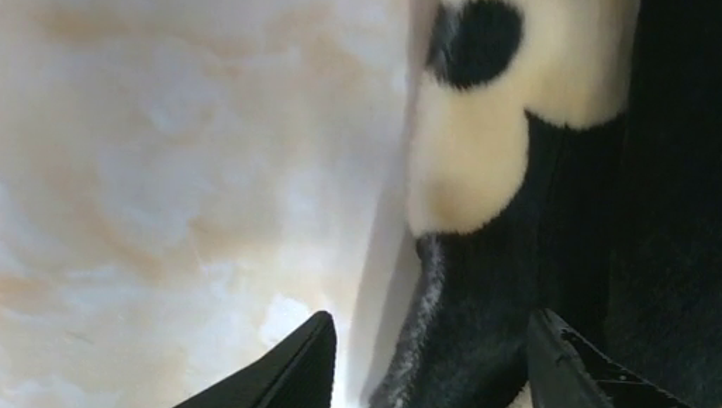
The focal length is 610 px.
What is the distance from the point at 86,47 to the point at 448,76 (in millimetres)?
81

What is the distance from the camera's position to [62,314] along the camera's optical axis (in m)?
0.168

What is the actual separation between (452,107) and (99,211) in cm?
9.1

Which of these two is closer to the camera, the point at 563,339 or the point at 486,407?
the point at 563,339

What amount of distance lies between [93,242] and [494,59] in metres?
0.110

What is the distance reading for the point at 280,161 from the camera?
0.160m

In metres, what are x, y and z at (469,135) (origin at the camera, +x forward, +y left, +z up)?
(0.151, -0.027, 0.017)

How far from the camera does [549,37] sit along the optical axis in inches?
5.60

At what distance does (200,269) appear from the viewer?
169 mm

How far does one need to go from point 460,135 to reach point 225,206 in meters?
0.063

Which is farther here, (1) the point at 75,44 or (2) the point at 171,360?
(2) the point at 171,360

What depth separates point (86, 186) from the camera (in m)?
0.155

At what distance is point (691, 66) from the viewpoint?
0.444 feet

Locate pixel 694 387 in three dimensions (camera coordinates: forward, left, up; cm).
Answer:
(15.6, -9.3, -5.1)

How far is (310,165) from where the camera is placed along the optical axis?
0.162 metres

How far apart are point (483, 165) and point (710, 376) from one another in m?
0.088

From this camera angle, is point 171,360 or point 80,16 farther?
point 171,360

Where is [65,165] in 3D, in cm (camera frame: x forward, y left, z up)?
(15.3, 6.9, 0.9)

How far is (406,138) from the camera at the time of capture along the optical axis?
162 millimetres

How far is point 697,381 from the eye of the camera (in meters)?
0.156
